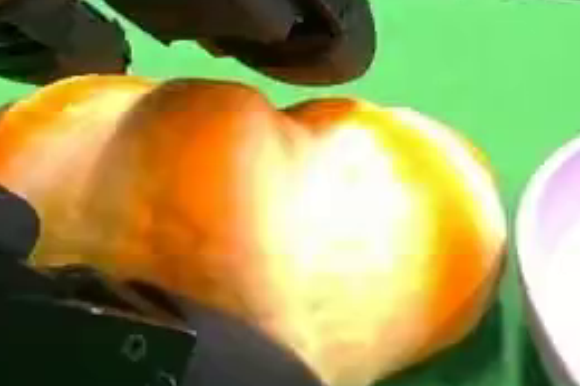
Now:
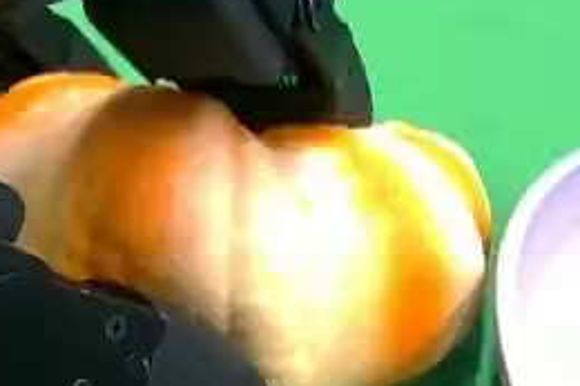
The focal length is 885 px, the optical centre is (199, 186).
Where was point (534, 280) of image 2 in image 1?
[550, 254]
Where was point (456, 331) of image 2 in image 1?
[484, 301]
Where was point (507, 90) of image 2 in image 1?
[495, 108]
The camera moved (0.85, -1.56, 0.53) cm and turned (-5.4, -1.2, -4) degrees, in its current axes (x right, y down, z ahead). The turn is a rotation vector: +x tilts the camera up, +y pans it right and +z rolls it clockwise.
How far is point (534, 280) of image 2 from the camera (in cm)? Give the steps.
Same point in image 1: (550, 254)
Lens distortion: small
Without the rotation = (550, 254) rotated by (5.4, 1.2, 4) degrees = (567, 196)
Disparity in y = 196 - 280 = -84 px
Pixels from centre = 196 - 186 = 10 px
Depth = (focal length * move down - pixels from centre * move ahead) / disparity = (885 * (-1.56) - 10 * 0.53) / (-84) = (-1380.6 - 5.3) / (-84) = -1385.9 / (-84) = 16.5 cm
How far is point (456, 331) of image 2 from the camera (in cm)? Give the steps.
Same point in image 1: (484, 301)
Lens distortion: small
Without the rotation = (484, 301) rotated by (5.4, 1.2, 4) degrees = (496, 238)
Disparity in y = 238 - 331 = -93 px
Pixels from centre = 238 - 186 = 52 px
Depth = (focal length * move down - pixels from centre * move ahead) / disparity = (885 * (-1.56) - 52 * 0.53) / (-93) = (-1380.6 - 27.56) / (-93) = -1408.16 / (-93) = 15.1 cm
